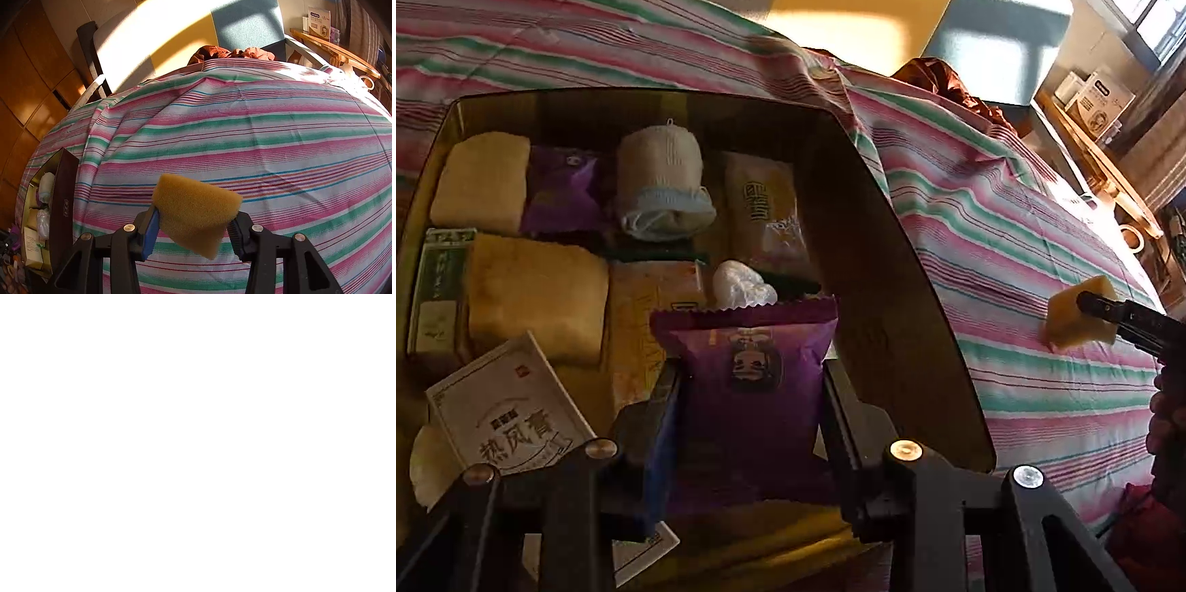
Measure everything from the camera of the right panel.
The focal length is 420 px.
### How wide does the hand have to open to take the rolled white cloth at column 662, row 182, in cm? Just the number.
5.3

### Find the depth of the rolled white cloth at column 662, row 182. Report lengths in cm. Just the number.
22.8

